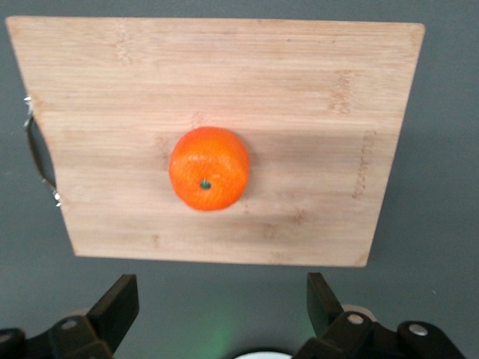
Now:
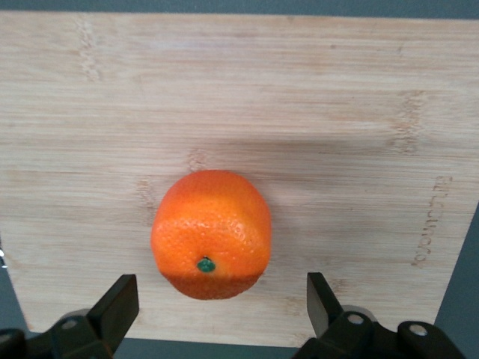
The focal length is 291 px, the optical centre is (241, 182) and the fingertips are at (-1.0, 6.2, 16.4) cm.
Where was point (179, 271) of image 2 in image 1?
[188, 188]
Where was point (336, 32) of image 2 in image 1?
[290, 30]
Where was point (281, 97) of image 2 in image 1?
[255, 75]
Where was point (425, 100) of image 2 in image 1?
[353, 77]
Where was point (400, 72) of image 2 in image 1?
[335, 58]
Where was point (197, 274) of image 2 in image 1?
[200, 190]
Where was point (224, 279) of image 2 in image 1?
[217, 193]
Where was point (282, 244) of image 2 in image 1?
[259, 182]
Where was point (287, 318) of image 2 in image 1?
[265, 241]
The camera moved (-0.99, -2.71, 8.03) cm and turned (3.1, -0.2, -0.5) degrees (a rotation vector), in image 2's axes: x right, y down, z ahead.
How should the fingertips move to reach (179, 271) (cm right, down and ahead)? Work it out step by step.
In image 1: (188, 188)
Lens distortion: small
With the camera's turn undone = (188, 188) rotated by (-3.1, 0.2, 0.5) degrees = (189, 203)
Parallax in y = 203 − 271 = -68 px
Pixels from centre = 203 − 182 = 21 px
Depth = (focal length × move down − pixels from centre × move ahead) / parallax = (291 × (-2.71) − 21 × 8.03) / (-68) = (-788.61 − 168.63) / (-68) = -957.24 / (-68) = 14.1 cm
Right of the camera = (x − centre x) × depth / focal length = (179 − 241) × 14.1 / 291 = -3.0 cm
Down from the camera = (y − centre y) × depth / focal length = (271 − 182) × 14.1 / 291 = 4.3 cm
From the fingertips = (right, down, depth) − fingertips = (-3.0, 4.3, 14.1) − (-1.0, 6.2, 16.4) = (-2.0, -1.9, -2.3) cm
If I closed now, would that point be between the fingertips? no
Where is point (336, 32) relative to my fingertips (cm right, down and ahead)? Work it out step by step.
In image 1: (290, 30)
Lens distortion: small
With the camera's turn undone = (290, 30) rotated by (-3.1, 0.2, 0.5) degrees = (291, 50)
Parallax in x = 291 − 336 = -45 px
Pixels from centre = 291 − 241 = 50 px
Depth = (focal length × move right − pixels from centre × move ahead) / parallax = (291 × (-0.99) − 50 × 8.03) / (-45) = (-288.09 − 401.5) / (-45) = -689.59 / (-45) = 15.3 cm
Right of the camera = (x − centre x) × depth / focal length = (336 − 241) × 15.3 / 291 = 5.0 cm
Down from the camera = (y − centre y) × depth / focal length = (32 − 182) × 15.3 / 291 = -7.9 cm
From the fingertips = (right, down, depth) − fingertips = (5.0, -7.9, 15.3) − (-1.0, 6.2, 16.4) = (6.0, -14.1, -1.1) cm
If I closed now, would that point be between the fingertips? no
